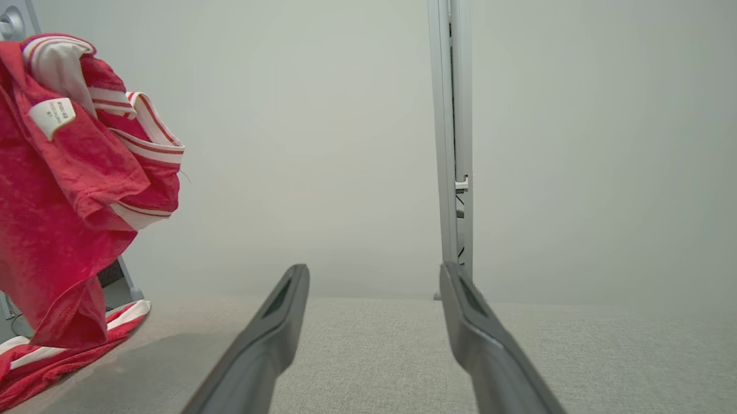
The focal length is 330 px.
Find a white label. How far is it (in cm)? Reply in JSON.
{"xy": [52, 114], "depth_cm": 22.7}
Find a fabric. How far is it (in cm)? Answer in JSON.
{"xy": [20, 368], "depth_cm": 35.7}
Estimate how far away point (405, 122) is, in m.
0.660
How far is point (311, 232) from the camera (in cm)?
80.2
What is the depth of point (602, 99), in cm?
55.9
